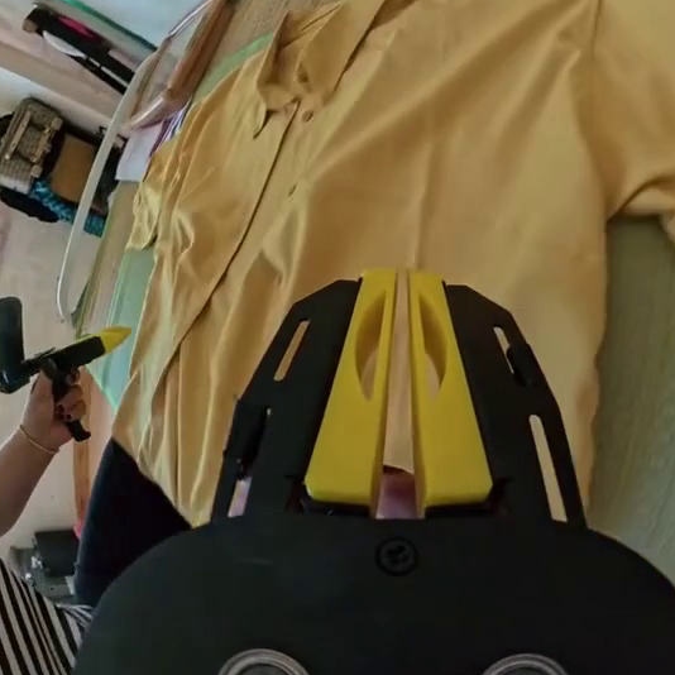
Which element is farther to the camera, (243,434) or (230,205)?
(230,205)

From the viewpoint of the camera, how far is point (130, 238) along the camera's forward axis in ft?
2.048

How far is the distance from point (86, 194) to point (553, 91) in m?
1.022

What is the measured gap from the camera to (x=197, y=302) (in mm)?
392

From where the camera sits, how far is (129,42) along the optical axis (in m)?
0.754

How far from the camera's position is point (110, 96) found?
131.3 centimetres

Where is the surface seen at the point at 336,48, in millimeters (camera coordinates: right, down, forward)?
(-12, -281, 276)

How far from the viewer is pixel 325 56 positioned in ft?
0.919

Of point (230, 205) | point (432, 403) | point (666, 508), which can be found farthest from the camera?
point (230, 205)

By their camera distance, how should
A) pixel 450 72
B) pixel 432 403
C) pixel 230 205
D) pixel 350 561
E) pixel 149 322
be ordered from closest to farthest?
pixel 350 561
pixel 432 403
pixel 450 72
pixel 230 205
pixel 149 322

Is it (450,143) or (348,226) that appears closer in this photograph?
(450,143)

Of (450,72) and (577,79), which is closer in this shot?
(577,79)

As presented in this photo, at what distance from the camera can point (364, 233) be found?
252mm

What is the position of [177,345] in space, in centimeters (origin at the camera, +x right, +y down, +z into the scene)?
(-19.1, 1.4, 40.7)

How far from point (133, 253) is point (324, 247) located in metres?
0.518

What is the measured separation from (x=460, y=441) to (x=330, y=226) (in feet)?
0.748

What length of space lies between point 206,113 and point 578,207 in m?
0.545

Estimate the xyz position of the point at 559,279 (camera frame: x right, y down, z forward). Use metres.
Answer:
(0.111, -0.026, 0.152)

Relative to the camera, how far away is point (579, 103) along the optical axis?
147 mm

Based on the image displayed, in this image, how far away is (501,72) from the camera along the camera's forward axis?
0.182 metres

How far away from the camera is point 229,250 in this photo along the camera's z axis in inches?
14.60

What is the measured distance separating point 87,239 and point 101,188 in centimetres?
62.1

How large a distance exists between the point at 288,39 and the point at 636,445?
531 millimetres
